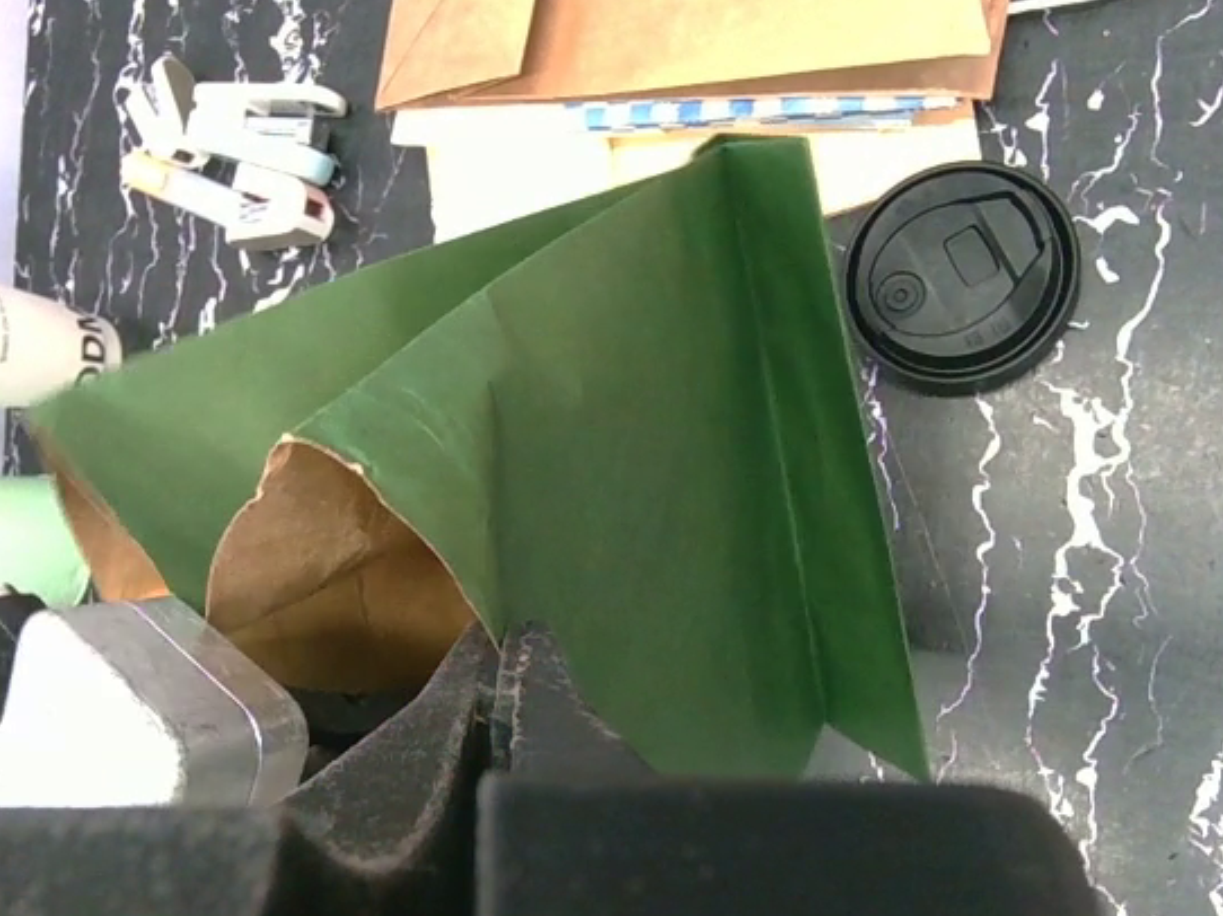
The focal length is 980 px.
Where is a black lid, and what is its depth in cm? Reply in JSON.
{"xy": [962, 292], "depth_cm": 37.3}
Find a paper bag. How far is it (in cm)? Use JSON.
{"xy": [529, 432], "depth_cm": 15.5}
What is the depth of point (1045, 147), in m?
0.392
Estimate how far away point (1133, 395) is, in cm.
37.9
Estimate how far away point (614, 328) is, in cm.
18.0
